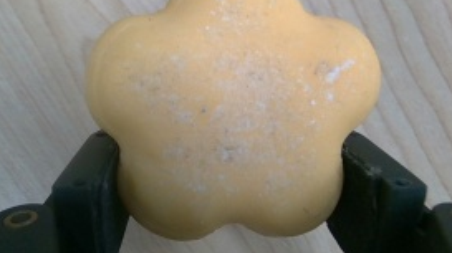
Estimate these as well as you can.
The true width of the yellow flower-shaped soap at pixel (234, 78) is 0.061 m.
